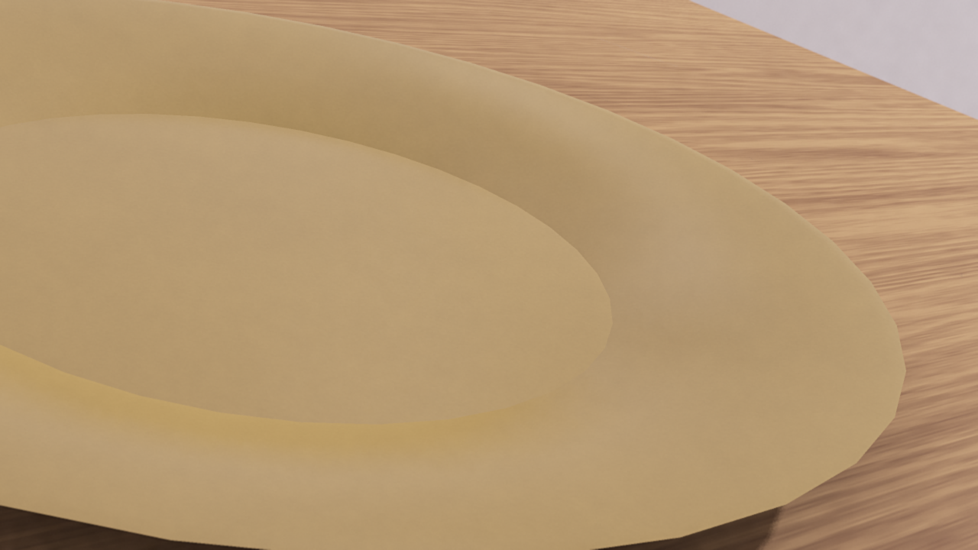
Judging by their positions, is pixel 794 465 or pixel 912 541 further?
pixel 912 541

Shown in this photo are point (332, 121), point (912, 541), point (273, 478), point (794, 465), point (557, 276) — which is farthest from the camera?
point (332, 121)

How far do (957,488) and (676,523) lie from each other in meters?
0.081

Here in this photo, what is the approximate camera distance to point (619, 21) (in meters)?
0.508

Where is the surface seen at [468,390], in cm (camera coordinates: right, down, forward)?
(-0.3, 1.7, 19.7)

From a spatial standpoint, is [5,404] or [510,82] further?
[510,82]

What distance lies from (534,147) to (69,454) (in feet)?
0.557

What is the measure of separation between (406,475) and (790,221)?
0.446 feet

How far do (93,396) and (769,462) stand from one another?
0.088 meters

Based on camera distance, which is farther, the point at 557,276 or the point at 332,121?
the point at 332,121

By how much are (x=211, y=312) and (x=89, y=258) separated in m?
0.024

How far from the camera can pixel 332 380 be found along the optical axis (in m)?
0.191

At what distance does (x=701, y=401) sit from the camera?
0.195m

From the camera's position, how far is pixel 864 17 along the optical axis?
3156 millimetres

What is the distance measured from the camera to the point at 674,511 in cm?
15.5

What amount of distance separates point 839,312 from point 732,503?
0.081 m

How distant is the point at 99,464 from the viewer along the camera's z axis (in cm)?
14.2

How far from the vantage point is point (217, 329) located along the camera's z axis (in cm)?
19.8

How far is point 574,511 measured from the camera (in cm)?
15.2

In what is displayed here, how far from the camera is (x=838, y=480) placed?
0.674ft

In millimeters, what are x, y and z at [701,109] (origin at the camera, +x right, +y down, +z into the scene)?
(66, -51, 408)

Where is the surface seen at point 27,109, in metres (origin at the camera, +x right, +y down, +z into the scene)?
(-0.092, -0.033, 0.263)

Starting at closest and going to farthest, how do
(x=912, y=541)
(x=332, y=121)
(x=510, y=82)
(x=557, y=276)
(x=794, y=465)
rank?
(x=794, y=465) < (x=912, y=541) < (x=557, y=276) < (x=332, y=121) < (x=510, y=82)
